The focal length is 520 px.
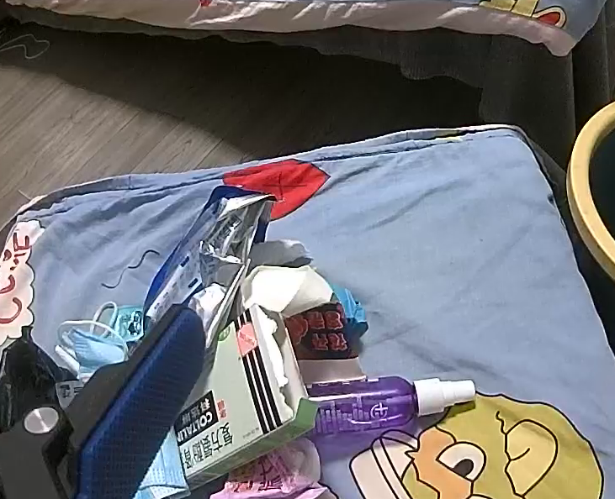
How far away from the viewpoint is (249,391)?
270 millimetres

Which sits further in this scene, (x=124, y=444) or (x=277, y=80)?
(x=277, y=80)

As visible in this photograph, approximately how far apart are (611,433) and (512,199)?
201 millimetres

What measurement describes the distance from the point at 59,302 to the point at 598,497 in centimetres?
43.1

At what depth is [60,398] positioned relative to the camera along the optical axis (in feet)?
0.858

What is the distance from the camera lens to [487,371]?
31.3 centimetres

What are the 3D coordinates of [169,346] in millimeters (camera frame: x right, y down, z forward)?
(-29, 20, 103)

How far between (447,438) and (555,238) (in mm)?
173

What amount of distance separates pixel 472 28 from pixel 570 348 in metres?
0.304

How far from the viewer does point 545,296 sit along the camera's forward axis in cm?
33.4

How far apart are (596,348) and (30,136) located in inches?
45.04

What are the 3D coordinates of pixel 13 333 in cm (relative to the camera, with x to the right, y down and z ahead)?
(-26.4, 8.2, 40.4)

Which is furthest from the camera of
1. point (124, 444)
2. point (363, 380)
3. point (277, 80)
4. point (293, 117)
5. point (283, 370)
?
point (277, 80)

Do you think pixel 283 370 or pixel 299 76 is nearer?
pixel 283 370

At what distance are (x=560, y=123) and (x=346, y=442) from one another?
46.9 centimetres

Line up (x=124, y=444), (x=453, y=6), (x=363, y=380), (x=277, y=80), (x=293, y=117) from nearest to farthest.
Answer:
(x=124, y=444) < (x=363, y=380) < (x=453, y=6) < (x=293, y=117) < (x=277, y=80)

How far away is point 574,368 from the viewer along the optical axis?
0.297 m

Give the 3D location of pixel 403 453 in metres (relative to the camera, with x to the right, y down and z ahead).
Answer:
(0.054, 0.127, 0.300)

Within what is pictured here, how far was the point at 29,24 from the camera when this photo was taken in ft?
4.753

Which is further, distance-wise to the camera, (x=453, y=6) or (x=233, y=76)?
(x=233, y=76)

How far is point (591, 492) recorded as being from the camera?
250 millimetres

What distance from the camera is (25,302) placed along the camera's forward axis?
1.383 ft

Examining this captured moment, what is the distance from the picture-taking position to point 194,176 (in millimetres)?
475
